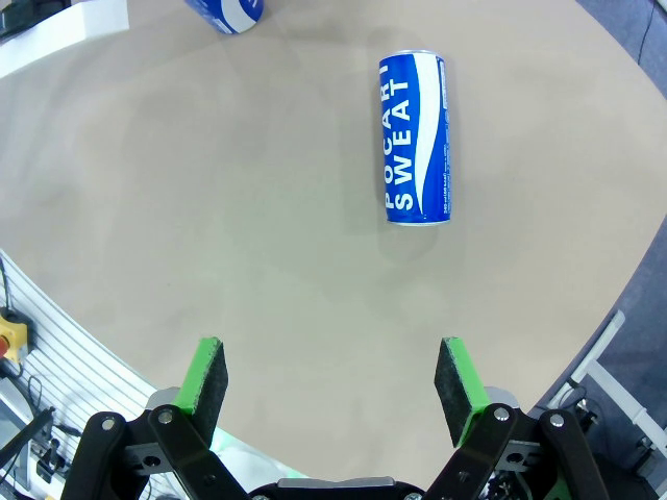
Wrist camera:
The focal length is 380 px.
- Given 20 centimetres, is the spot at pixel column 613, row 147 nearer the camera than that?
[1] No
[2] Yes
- [1] No
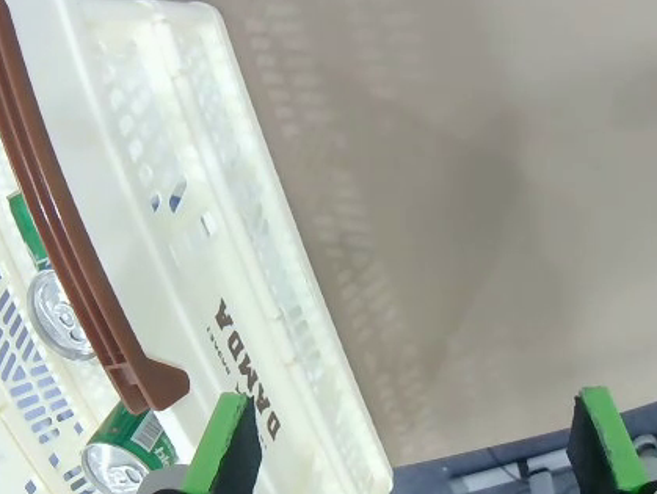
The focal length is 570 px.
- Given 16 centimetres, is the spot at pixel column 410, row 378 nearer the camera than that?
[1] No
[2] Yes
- [1] No
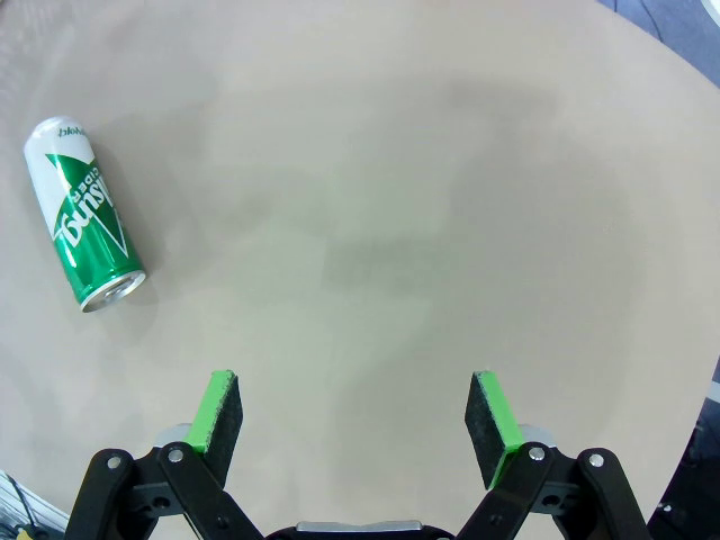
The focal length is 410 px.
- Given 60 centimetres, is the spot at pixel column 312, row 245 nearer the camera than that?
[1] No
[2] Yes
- [2] Yes
